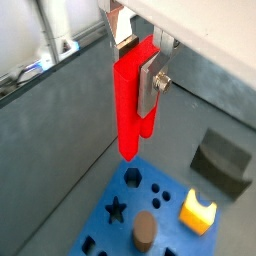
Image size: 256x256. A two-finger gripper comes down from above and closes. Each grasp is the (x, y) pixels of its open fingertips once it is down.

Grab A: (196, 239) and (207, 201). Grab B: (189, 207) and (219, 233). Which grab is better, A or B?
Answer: A

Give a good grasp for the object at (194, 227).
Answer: [[187, 188], [205, 244]]

